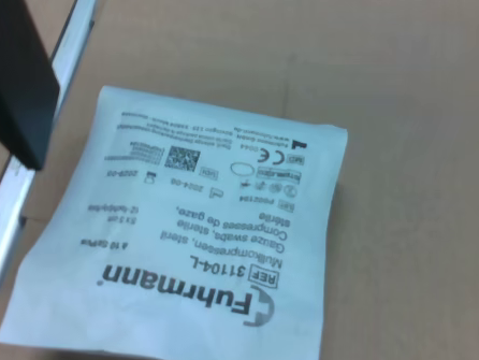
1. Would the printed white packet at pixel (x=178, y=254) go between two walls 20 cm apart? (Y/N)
Y
